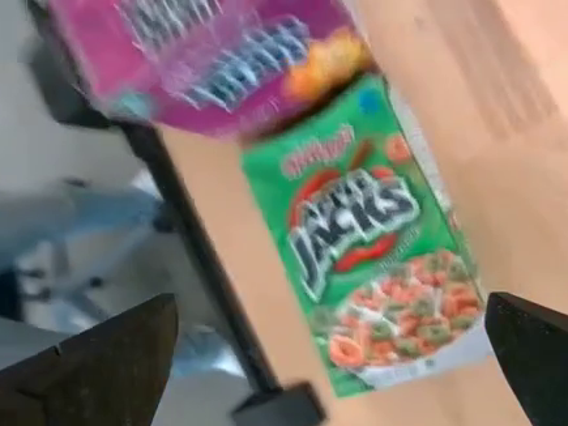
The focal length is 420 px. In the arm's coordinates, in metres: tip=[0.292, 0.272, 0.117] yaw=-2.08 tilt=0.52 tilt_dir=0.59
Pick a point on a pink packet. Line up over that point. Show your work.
Pink packet: pixel (197, 65)
Where the gripper would land: (390, 265)
Gap right in the image ≈ -0.043 m
Gap up in the image ≈ 0.064 m
Image right, in the arm's axes = (cos(yaw), sin(yaw)) = (cos(-2.08), sin(-2.08)) = (-0.487, -0.873)
Image up, in the arm's axes = (-sin(yaw), cos(yaw)) = (0.873, -0.487)
Move = gap right × image right + gap up × image up = -0.043 × (-0.487, -0.873) + 0.064 × (0.873, -0.487) = (0.077, 0.006) m
Target = tip + move = (0.292, 0.272) + (0.077, 0.006) = (0.369, 0.278) m
Distance to move = √(0.077² + 0.006²) = 0.077 m
Lined up before moving (within 0.02 m)? 0.077 ≥ 0.02, so no
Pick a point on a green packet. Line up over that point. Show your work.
Green packet: pixel (371, 248)
Where the gripper would land: (390, 265)
Gap right in the image ≈ -0.009 m
Gap up in the image ≈ 0.005 m
Image right, in the arm's axes = (cos(yaw), sin(yaw)) = (cos(-2.08), sin(-2.08)) = (-0.487, -0.873)
Image up, in the arm's axes = (-sin(yaw), cos(yaw)) = (0.873, -0.487)
Move = gap right × image right + gap up × image up = -0.009 × (-0.487, -0.873) + 0.005 × (0.873, -0.487) = (0.009, 0.005) m
Target = tip + move = (0.292, 0.272) + (0.009, 0.005) = (0.301, 0.277) m
Distance to move = √(0.009² + 0.005²) = 0.010 m
Lined up before moving (within 0.02 m)? 0.010 < 0.02, so yes
